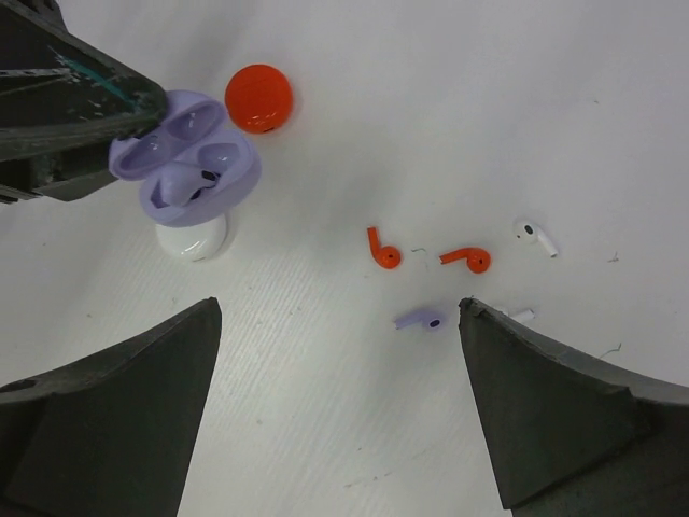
The range from the camera to point (350, 270) is 28.8 cm.
The depth of point (82, 274) is 31.2 cm.
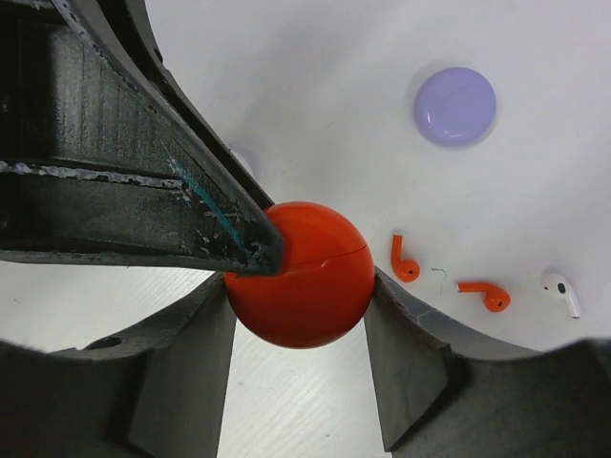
The range from the camera to point (238, 413) is 26.5 cm.
The depth of point (140, 51) is 11.2 cm.
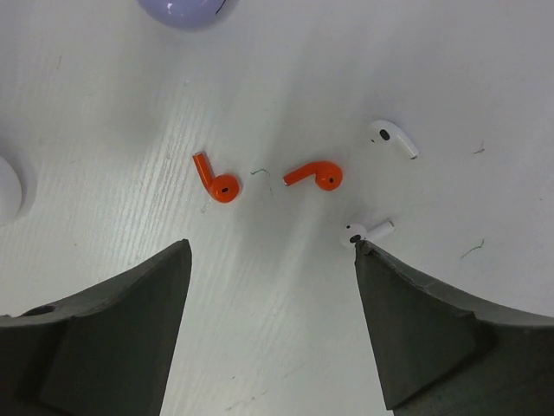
The range from the camera to point (96, 45) is 17.7 cm.
The depth of point (479, 225) is 19.8 cm.
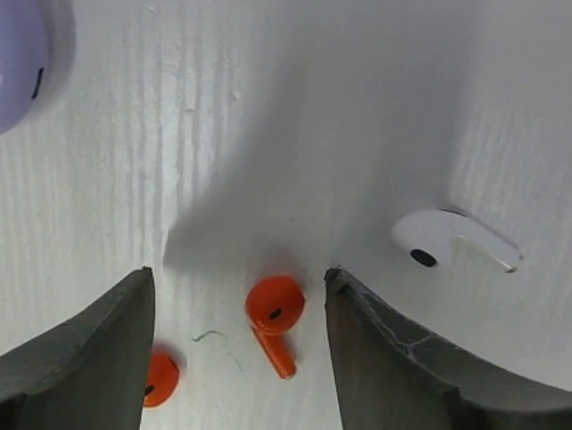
The range from the camera to point (331, 235) is 14.8 cm.
The depth of point (557, 9) is 12.4 cm.
